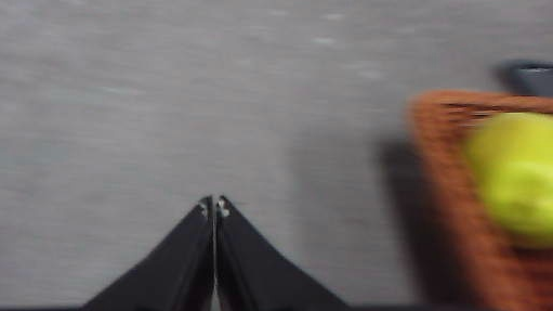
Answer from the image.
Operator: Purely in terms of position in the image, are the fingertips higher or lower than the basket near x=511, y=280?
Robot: Higher.
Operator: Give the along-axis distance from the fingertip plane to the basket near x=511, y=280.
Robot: 4.2 centimeters.
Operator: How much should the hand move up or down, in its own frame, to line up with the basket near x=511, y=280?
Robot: 5.6 centimeters down.
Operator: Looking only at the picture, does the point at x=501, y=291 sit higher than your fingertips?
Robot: No.
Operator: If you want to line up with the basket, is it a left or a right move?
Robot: Right.
